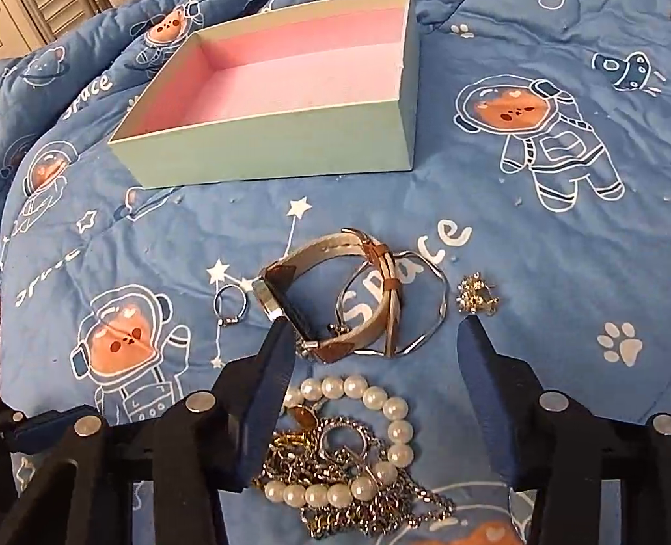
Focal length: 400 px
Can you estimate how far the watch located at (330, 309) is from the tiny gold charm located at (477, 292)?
about 66 millimetres

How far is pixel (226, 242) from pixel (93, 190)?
about 163 millimetres

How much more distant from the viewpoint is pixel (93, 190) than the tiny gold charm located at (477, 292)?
about 119 millimetres

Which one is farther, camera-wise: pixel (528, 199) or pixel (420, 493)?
pixel (528, 199)

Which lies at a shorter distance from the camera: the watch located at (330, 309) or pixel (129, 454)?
pixel (129, 454)

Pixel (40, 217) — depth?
about 285 millimetres

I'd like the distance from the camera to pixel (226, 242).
about 218 millimetres

